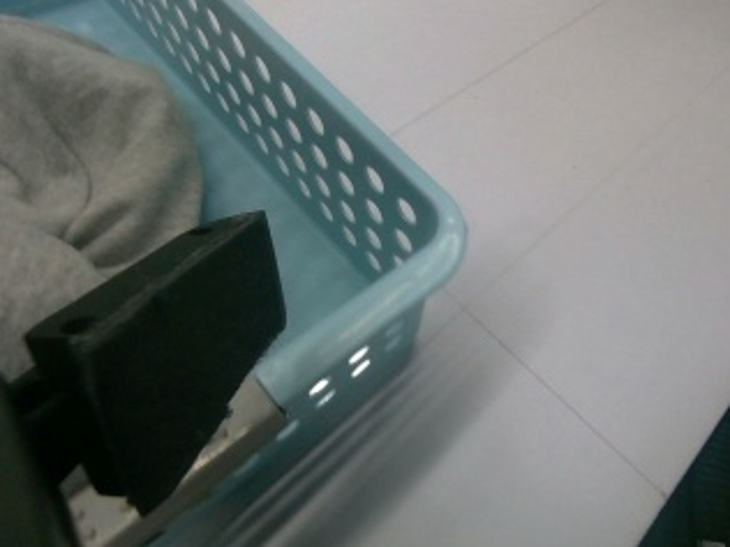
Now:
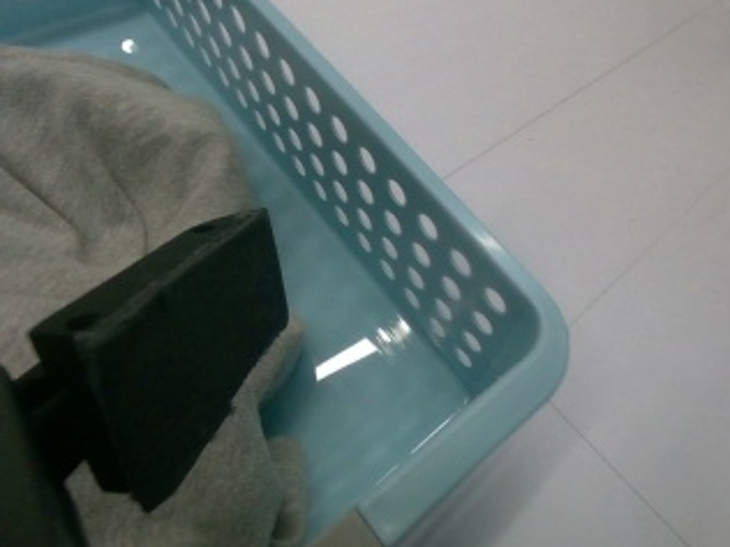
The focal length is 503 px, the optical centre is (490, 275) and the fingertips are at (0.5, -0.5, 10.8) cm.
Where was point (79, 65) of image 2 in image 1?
[18, 27]
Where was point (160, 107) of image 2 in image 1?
[98, 63]
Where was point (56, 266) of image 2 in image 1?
[5, 211]
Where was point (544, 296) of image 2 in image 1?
[449, 202]
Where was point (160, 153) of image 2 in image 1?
[99, 106]
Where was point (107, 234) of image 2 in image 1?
[51, 184]
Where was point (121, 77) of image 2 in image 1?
[60, 39]
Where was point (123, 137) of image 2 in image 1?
[62, 90]
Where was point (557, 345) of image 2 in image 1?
[455, 238]
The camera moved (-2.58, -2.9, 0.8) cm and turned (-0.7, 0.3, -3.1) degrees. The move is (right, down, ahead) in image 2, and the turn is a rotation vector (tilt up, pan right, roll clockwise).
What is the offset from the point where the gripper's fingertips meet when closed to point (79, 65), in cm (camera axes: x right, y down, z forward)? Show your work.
Match in image 1: (18, 27)
Lens distortion: small
Without the rotation = (18, 27) rotated by (0.7, -0.3, 3.1) degrees = (24, -8)
Parallax in y = -8 - 65 = -73 px
Pixels from centre = -8 - 275 = -283 px
Depth = (focal length * move down - pixels from centre * move ahead) / parallax = (503 * (-2.9) - (-283) * 0.8) / (-73) = (-1458.7 - (-226.4)) / (-73) = -1232.3 / (-73) = 16.9 cm
Right of the camera: about -14.0 cm
Down from the camera: about -7.1 cm
From the fingertips = (right, down, depth) - fingertips = (-14.0, -7.1, 16.9) - (0.5, -0.5, 10.8) = (-14.5, -6.6, 6.1) cm
Would the fingertips close on that exact spot? no
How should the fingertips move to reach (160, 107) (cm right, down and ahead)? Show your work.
Match in image 1: (98, 63)
Lens distortion: small
Without the rotation = (98, 63) rotated by (0.7, -0.3, 3.1) degrees = (104, 34)
Parallax in y = 34 - 107 = -73 px
Pixels from centre = 34 - 275 = -241 px
Depth = (focal length * move down - pixels from centre * move ahead) / parallax = (503 * (-2.9) - (-241) * 0.8) / (-73) = (-1458.7 - (-192.8)) / (-73) = -1265.9 / (-73) = 17.3 cm
Right of the camera = (x - centre x) * depth / focal length = (160 - 490) * 17.3 / 503 = -11.3 cm
Down from the camera = (y - centre y) * depth / focal length = (107 - 275) * 17.3 / 503 = -5.8 cm
From the fingertips = (right, down, depth) - fingertips = (-11.3, -5.8, 17.3) - (0.5, -0.5, 10.8) = (-11.8, -5.3, 6.5) cm
Would the fingertips close on that exact spot? no
